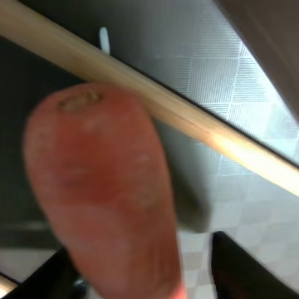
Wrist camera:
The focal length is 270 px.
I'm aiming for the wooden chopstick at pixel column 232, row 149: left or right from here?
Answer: Right
